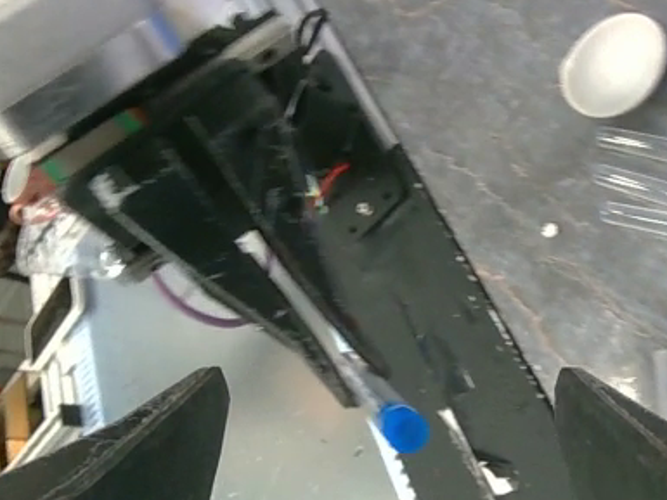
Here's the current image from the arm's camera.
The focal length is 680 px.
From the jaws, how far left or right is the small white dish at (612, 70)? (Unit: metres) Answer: 0.135 m to the right.
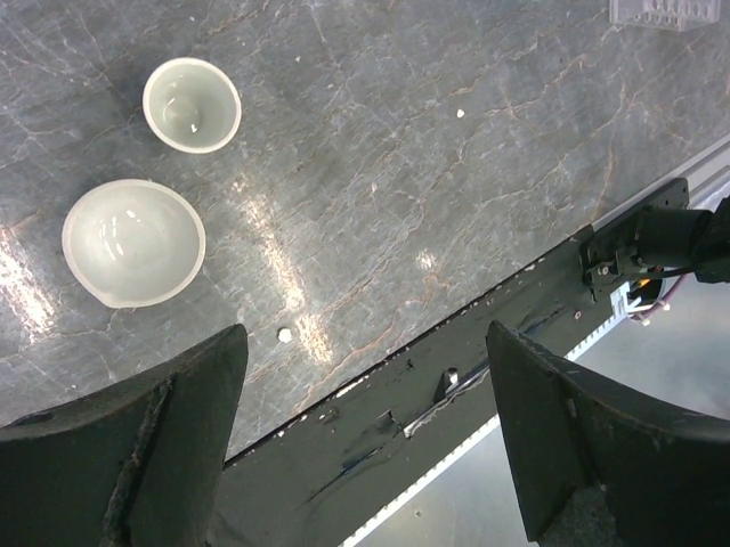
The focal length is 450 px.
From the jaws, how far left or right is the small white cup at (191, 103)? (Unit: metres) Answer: 0.099 m to the left.
